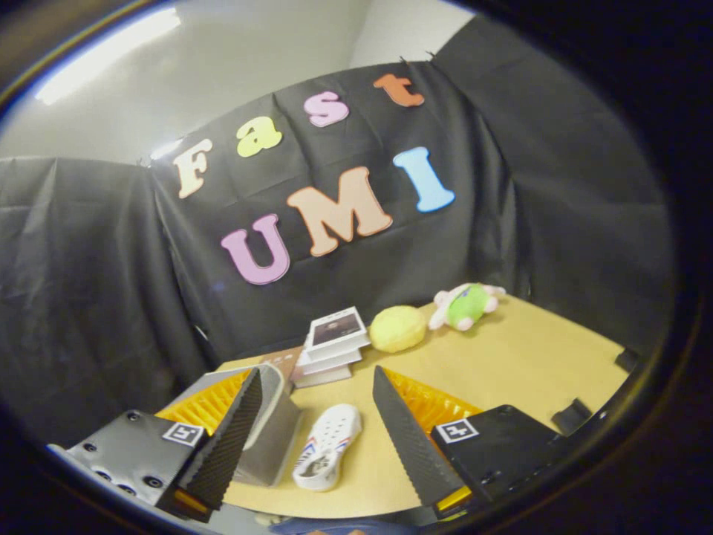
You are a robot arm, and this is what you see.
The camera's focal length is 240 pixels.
Q1. Which one is deeper in the image, point (210, 152) or the wooden table at (512, 365)?
A1. Probably point (210, 152).

Q2. I want to know how far the yellow plush ball is from the camera. (in m)
A2. I'd say 0.642 m.

Q3. What's the straight distance from point (346, 247) over to point (405, 338)? (in m)
A3. Best guess: 0.588 m.

